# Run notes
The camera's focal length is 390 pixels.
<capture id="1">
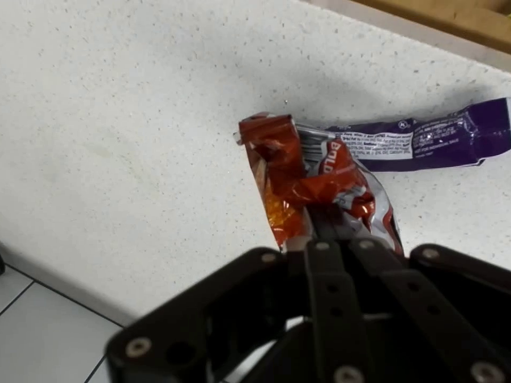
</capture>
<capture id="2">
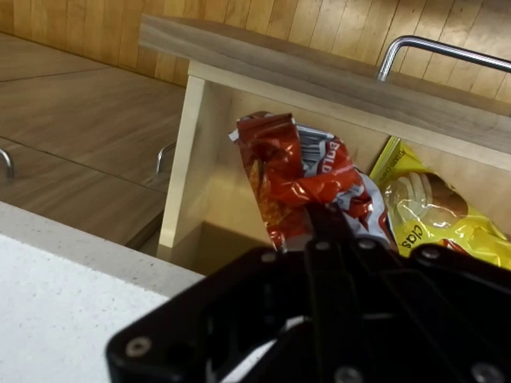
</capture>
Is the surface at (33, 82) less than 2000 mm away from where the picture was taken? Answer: yes
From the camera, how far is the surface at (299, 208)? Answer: about 164 mm
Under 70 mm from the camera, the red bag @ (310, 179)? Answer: no
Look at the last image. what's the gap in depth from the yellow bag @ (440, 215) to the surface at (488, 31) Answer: about 554 mm
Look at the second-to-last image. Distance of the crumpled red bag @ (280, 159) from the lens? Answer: about 177 mm
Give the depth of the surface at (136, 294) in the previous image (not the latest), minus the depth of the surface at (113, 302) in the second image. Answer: 306 mm
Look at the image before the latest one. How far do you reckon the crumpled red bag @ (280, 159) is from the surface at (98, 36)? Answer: about 249 mm
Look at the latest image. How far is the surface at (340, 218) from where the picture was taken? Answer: about 150 mm
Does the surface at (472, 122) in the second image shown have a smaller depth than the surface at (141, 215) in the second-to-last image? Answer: yes
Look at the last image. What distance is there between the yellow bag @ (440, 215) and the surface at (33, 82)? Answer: about 735 mm
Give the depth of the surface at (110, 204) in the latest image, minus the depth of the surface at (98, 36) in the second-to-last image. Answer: 78 mm
